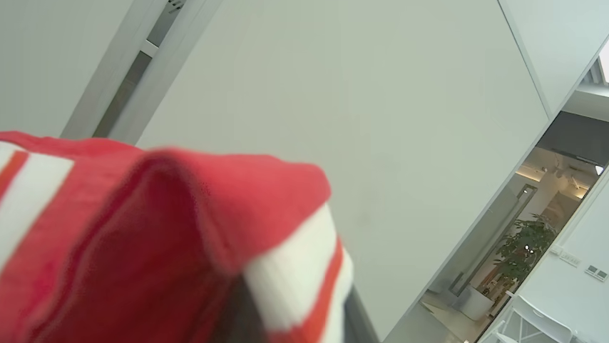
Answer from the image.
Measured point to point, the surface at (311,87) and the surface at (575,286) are 274 cm apart.
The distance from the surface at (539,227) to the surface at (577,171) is 62 cm.
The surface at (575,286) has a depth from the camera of 242 cm.
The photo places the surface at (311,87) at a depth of 59 cm.
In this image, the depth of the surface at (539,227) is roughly 345 cm.
